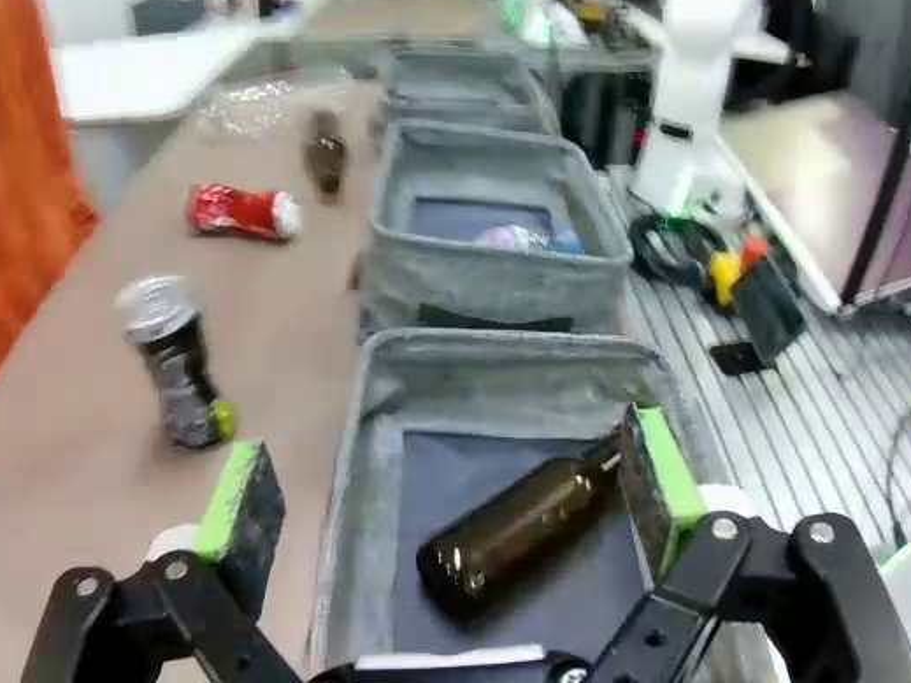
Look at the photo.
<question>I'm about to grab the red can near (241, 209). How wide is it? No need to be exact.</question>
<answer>Around 2 inches</answer>
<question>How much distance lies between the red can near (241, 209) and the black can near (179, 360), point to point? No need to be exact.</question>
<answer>Around 12 inches</answer>
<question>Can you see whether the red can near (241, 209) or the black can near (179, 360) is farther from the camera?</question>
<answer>The red can</answer>
